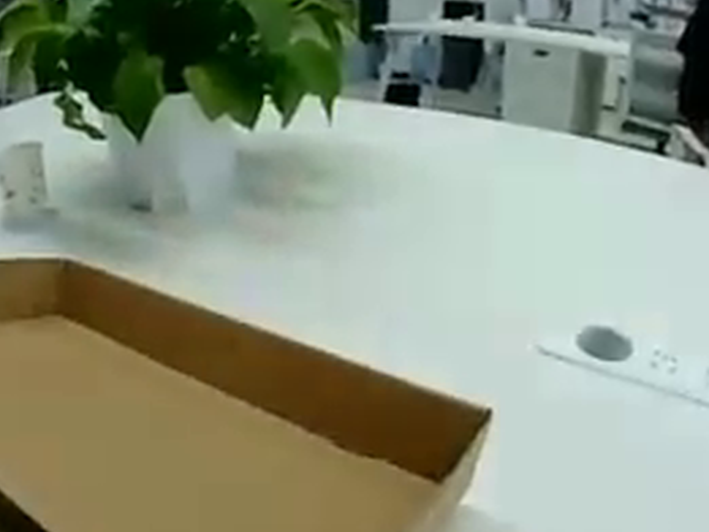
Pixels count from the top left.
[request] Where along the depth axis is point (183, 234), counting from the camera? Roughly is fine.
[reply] 54 cm
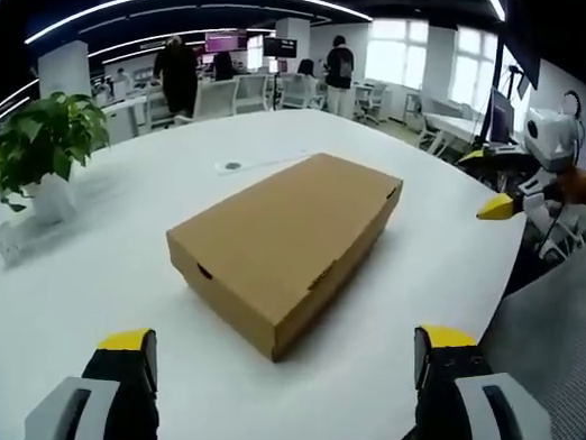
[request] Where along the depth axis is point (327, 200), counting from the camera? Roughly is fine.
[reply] 28 cm
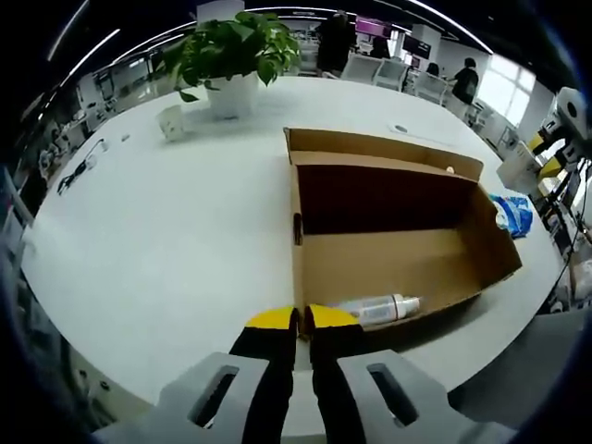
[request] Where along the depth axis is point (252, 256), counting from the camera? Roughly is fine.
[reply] 22 cm
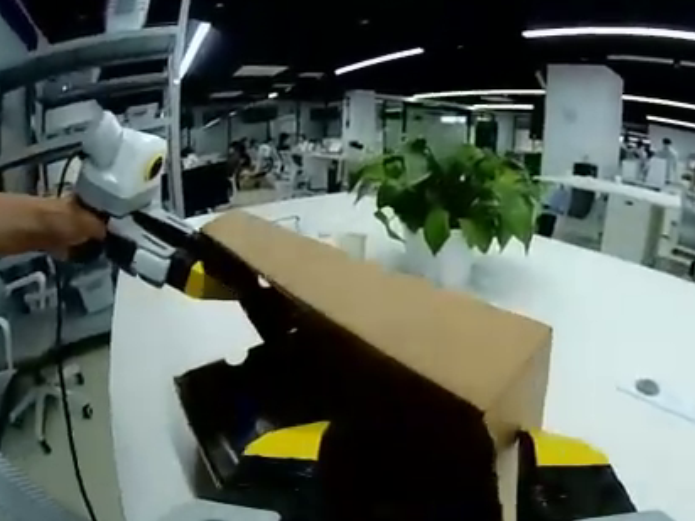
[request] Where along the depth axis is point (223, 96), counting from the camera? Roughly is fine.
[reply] 595 cm
